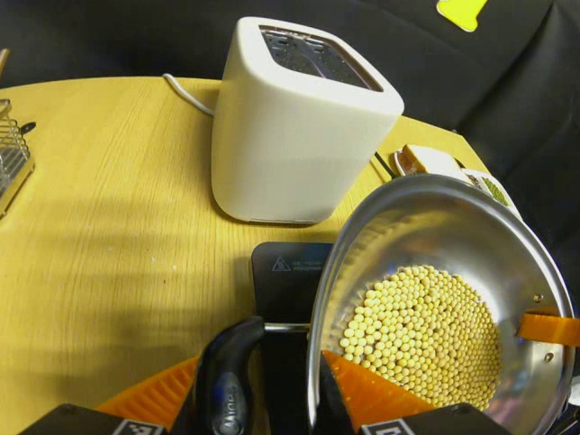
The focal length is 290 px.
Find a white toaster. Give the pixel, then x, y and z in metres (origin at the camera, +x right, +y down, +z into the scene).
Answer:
(294, 122), at (0.003, -0.069, 0.179)

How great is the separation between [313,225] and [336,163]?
108 millimetres

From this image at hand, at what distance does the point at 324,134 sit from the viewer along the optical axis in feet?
0.626

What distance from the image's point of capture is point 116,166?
28.2 centimetres

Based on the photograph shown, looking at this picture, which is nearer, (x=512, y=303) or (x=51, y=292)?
(x=51, y=292)

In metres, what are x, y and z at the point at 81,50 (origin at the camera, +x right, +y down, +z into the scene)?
(-0.401, -0.383, 0.366)

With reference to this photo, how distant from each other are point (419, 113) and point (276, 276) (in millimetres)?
755

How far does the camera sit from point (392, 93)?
195 mm

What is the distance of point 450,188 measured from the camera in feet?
0.693

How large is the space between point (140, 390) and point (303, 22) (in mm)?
644

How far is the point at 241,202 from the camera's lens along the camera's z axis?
255 millimetres

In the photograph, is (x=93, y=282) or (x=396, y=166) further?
(x=396, y=166)

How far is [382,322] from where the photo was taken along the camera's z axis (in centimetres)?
19.4

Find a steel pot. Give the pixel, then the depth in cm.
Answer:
(455, 240), 24.2 cm

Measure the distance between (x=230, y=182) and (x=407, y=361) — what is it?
0.216 meters

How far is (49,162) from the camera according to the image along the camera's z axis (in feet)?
0.829

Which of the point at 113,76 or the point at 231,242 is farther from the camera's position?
the point at 113,76

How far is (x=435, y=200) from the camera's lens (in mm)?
212

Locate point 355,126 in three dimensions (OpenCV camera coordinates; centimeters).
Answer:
(4.5, -7.0, 18.7)

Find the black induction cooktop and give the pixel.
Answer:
(290,274)
